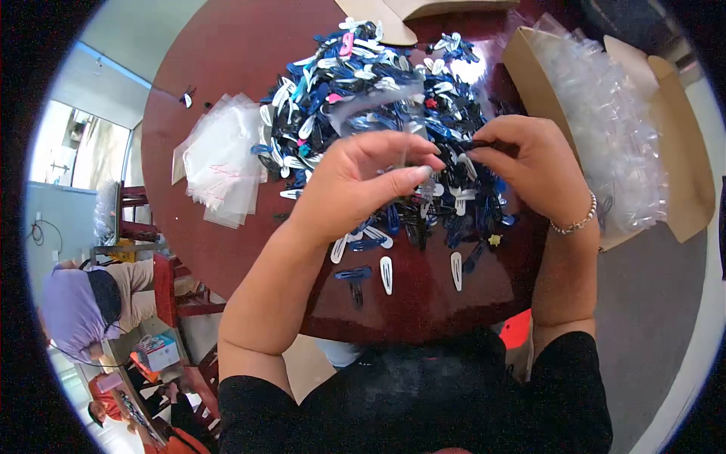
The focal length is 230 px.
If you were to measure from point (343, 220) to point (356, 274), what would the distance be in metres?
0.12

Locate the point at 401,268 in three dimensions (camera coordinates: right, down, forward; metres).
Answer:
(0.023, 0.050, 0.280)

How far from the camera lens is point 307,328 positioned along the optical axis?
1.018ft

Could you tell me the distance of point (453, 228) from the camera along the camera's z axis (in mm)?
275

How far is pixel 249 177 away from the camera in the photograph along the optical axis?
287 mm

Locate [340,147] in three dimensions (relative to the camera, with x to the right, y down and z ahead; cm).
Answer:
(-3.4, -6.3, 17.4)

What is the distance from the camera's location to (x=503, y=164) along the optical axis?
0.558 ft

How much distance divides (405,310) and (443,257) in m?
0.08

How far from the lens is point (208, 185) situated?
282mm

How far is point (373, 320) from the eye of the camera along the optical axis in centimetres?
28.8

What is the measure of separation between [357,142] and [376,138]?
0.051 feet

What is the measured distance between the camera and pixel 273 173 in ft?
0.93

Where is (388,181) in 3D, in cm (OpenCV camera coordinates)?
(0.4, -3.4, 17.2)

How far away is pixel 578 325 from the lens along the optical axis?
0.19 metres

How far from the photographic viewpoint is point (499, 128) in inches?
6.51
